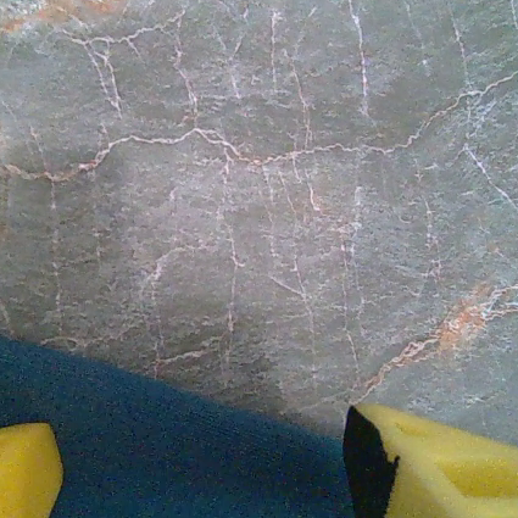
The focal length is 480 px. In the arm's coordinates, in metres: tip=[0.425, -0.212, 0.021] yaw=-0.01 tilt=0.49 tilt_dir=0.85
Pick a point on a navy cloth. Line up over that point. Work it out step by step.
Navy cloth: pixel (168, 466)
Spot straight below the gripper: (188, 422)
Offset right in the picture ≈ -0.005 m
Offset up in the picture ≈ -0.009 m
Picture right, in the arm's axes = (cos(yaw), sin(yaw)) = (cos(-0.01), sin(-0.01)) = (1.000, -0.010)
Picture up, in the arm's axes = (-sin(yaw), cos(yaw)) = (0.010, 1.000)
Move = offset right × picture right + offset up × picture up = -0.005 × (1.000, -0.010) + (-0.009) × (0.010, 1.000) = (-0.005, -0.009) m
Goal = tip + move = (0.425, -0.212) + (-0.005, -0.009) = (0.420, -0.221) m
Length of the move = √((-0.005)² + (-0.009)²) = 0.010 m
Lined up before the move (within 0.02 m)? 0.010 < 0.02, so yes
